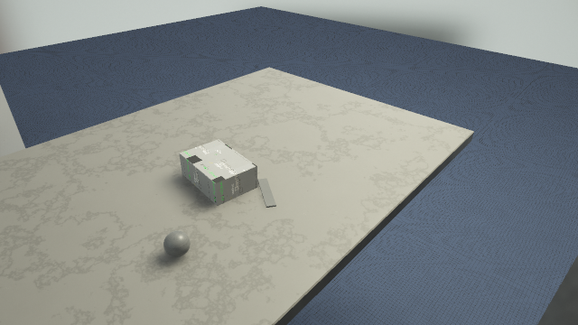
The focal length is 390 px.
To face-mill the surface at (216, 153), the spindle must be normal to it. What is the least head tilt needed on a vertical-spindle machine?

~0°

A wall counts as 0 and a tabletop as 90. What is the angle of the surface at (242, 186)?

~0°

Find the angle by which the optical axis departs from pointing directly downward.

~58°

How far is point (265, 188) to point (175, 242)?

~22.3 cm

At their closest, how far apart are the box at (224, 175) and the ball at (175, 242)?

~10.5 cm

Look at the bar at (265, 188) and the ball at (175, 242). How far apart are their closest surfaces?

~15.5 cm

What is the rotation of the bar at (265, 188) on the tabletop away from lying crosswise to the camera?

~76°

